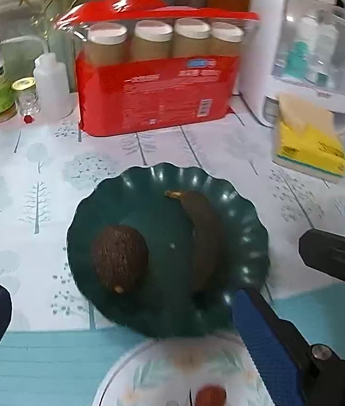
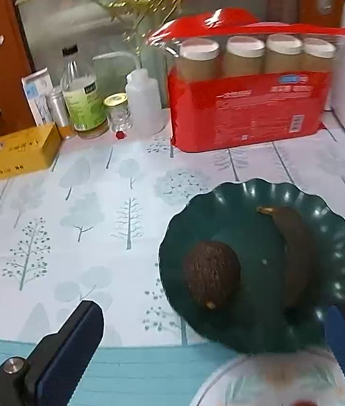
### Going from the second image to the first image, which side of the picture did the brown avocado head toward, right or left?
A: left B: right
A

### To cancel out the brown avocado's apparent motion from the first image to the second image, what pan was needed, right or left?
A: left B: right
B

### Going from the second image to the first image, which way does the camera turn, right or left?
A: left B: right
B

